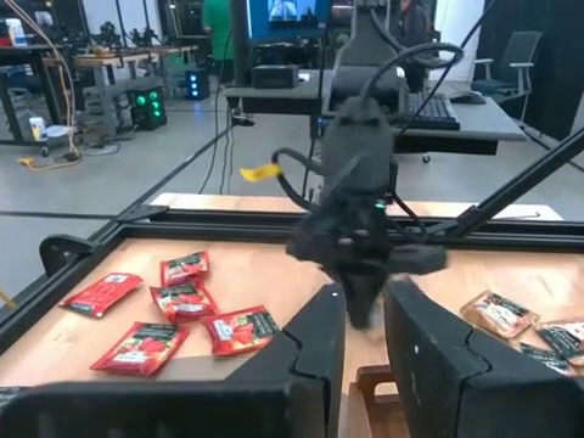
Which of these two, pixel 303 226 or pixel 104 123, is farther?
pixel 104 123

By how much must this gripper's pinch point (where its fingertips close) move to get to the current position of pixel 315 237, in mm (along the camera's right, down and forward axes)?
(3, -3, 245)

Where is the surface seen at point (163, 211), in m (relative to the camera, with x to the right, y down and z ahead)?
(-0.209, -0.013, 0.667)

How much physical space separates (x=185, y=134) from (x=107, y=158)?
104.5 centimetres

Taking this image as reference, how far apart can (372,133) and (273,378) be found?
0.928 ft

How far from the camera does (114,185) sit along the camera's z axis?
3.349 metres

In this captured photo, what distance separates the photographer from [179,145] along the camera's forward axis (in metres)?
4.382

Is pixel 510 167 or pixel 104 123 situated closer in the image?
pixel 510 167

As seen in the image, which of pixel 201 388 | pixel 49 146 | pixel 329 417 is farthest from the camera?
pixel 49 146

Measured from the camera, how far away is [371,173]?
1.046 ft

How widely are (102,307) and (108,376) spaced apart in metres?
0.109

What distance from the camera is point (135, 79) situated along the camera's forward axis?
16.266ft

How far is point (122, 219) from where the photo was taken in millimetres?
640

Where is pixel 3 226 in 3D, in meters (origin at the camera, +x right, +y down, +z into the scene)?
(-1.883, 0.053, 2.722)

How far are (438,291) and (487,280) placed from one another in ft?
0.244

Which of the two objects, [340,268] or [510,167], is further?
[510,167]

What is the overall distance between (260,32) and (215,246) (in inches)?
29.60

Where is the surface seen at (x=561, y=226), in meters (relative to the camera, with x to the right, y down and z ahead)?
(0.416, 0.012, 0.572)

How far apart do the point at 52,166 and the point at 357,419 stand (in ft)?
13.744

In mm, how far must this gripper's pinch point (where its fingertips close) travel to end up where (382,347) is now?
318

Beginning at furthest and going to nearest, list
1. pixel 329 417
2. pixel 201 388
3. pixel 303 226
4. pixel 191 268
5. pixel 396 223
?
pixel 396 223, pixel 191 268, pixel 303 226, pixel 329 417, pixel 201 388

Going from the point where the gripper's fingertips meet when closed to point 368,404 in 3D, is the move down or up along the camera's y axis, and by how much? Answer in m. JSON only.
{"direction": "down", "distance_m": 0.127}

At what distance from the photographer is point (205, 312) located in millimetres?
447

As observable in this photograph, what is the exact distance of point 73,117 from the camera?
4.296 meters

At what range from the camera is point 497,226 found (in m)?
0.587

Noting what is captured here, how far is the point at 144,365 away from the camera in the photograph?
1.237ft

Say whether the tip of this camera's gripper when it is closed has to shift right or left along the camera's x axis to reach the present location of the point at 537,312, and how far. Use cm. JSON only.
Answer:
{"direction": "right", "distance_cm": 26.4}
